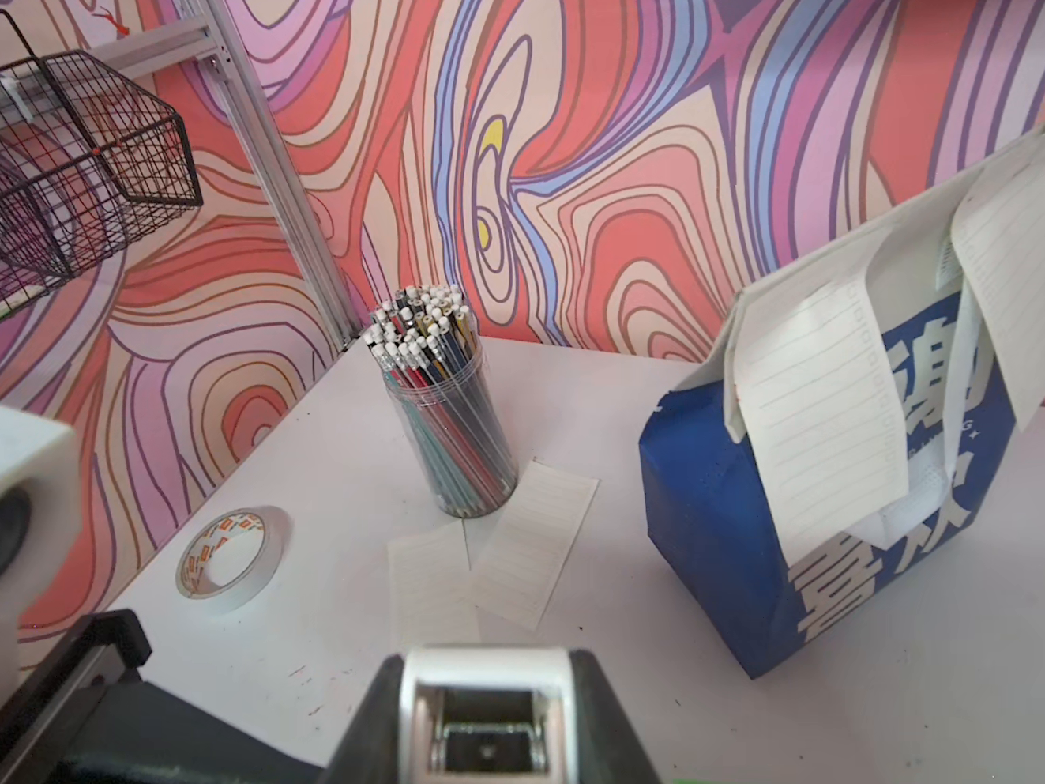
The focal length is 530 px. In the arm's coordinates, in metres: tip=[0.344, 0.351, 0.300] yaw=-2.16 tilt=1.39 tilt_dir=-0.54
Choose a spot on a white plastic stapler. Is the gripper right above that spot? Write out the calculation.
White plastic stapler: at (477, 668)
Going straight down, the gripper lands at: (498, 682)
Offset right in the picture ≈ -0.001 m
Offset up in the picture ≈ -0.003 m
Picture right, in the arm's axes = (cos(yaw), sin(yaw)) = (cos(-2.16), sin(-2.16)) = (-0.556, -0.831)
Picture up, in the arm's axes = (-sin(yaw), cos(yaw)) = (0.831, -0.556)
Move = offset right × picture right + offset up × picture up = -0.001 × (-0.556, -0.831) + (-0.003) × (0.831, -0.556) = (-0.002, 0.002) m
New position = tip + move = (0.344, 0.351) + (-0.002, 0.002) = (0.342, 0.353) m
Distance to move = √((-0.002)² + 0.002²) = 0.003 m
Lined up (within 0.02 m)? 0.003 < 0.02, so yes
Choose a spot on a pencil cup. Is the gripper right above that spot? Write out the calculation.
Pencil cup: at (459, 433)
Going straight down, the gripper lands at: (498, 682)
Offset right in the picture ≈ -0.073 m
Offset up in the picture ≈ 0.269 m
Picture right, in the arm's axes = (cos(yaw), sin(yaw)) = (cos(-2.16), sin(-2.16)) = (-0.556, -0.831)
Picture up, in the arm's axes = (-sin(yaw), cos(yaw)) = (0.831, -0.556)
Move = offset right × picture right + offset up × picture up = -0.073 × (-0.556, -0.831) + 0.269 × (0.831, -0.556) = (0.264, -0.089) m
New position = tip + move = (0.344, 0.351) + (0.264, -0.089) = (0.608, 0.262) m
Distance to move = √(0.264² + (-0.089)²) = 0.279 m
Lined up (within 0.02 m)? 0.279 ≥ 0.02, so no
